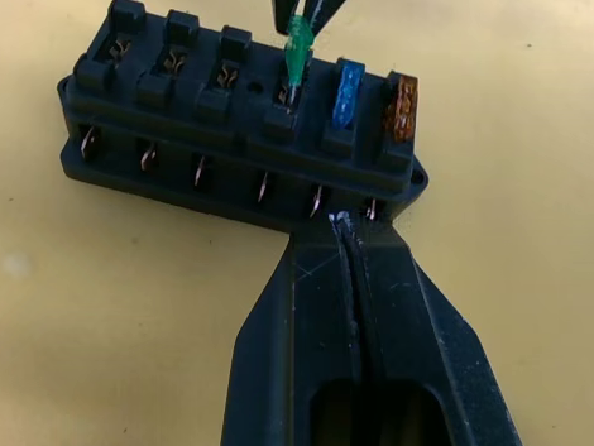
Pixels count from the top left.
In this picture, how far from the camera is the green fuse at (297, 48)? -> 12.2 cm
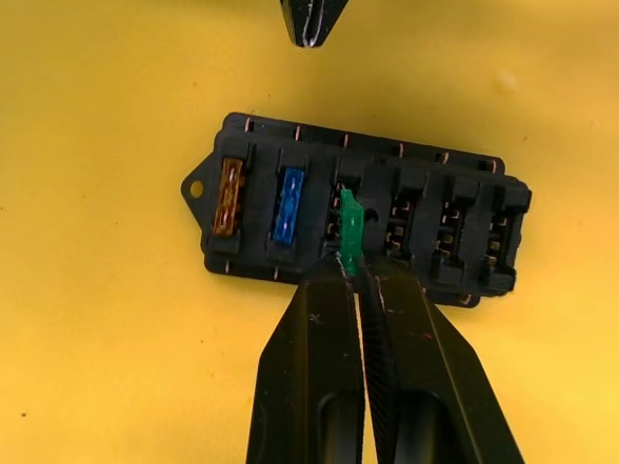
In this picture, how far from the camera is the blue fuse at (286, 204)? -> 11.5 cm
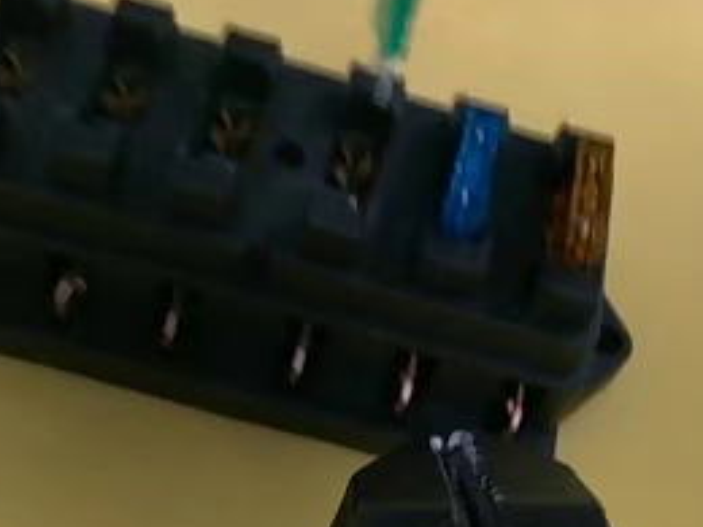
In this picture, how far from the camera is point (563, 393)? -> 14.6 cm
